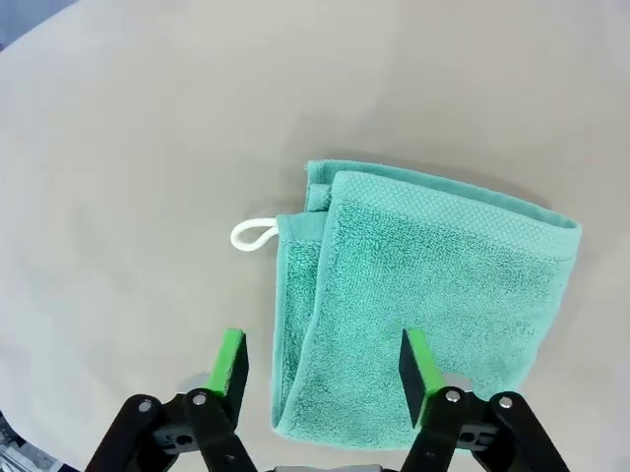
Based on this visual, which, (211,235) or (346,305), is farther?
(211,235)

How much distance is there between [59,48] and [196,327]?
268 millimetres

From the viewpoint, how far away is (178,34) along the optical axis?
20.0cm

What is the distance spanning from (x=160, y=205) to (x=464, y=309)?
0.210 meters

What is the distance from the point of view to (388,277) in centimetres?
19.3

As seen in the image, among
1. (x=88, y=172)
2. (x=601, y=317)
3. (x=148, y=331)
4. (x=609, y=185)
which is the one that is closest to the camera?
(x=609, y=185)

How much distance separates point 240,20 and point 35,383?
1.675ft

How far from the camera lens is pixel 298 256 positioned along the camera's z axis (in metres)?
0.202

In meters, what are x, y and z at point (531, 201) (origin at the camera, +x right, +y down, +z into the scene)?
(0.131, -0.024, 0.192)

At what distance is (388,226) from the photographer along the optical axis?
183 mm

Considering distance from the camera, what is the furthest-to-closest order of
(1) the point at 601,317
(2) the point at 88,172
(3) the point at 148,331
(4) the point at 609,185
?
(3) the point at 148,331, (2) the point at 88,172, (1) the point at 601,317, (4) the point at 609,185

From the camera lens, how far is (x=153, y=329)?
0.273m

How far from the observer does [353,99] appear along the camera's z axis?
0.195 m

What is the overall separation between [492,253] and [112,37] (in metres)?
0.295

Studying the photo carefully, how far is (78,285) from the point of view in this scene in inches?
10.99

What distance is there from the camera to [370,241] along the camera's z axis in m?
0.188

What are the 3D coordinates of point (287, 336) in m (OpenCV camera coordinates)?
(-0.018, 0.059, 0.215)

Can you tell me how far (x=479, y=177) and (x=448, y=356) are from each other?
0.352 ft

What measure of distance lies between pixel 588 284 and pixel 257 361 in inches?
9.86

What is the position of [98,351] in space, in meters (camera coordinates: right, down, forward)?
(-0.217, 0.111, 0.299)

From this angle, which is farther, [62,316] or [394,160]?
[62,316]

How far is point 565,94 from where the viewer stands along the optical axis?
0.553 feet

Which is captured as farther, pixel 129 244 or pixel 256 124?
pixel 129 244
